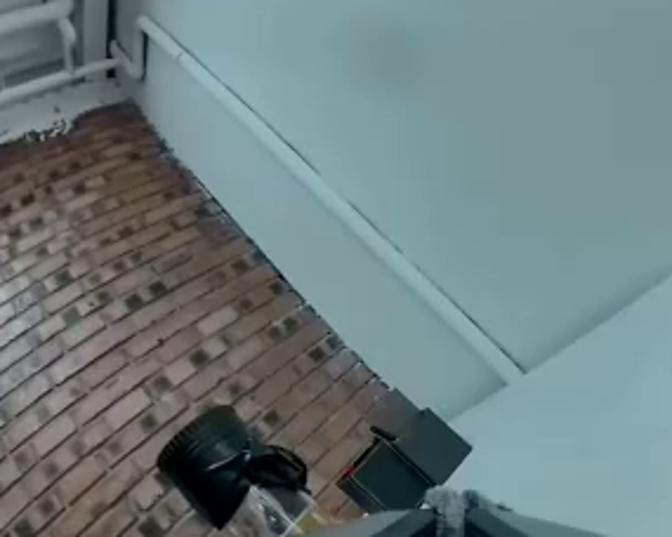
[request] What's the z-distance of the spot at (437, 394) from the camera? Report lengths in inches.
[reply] 31.9
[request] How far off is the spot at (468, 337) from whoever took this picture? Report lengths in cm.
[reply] 64.6
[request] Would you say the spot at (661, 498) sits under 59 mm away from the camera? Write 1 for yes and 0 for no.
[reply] 0
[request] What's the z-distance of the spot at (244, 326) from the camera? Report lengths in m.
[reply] 0.977
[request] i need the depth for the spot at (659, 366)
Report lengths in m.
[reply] 0.221
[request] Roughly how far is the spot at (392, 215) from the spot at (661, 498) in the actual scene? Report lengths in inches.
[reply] 24.7
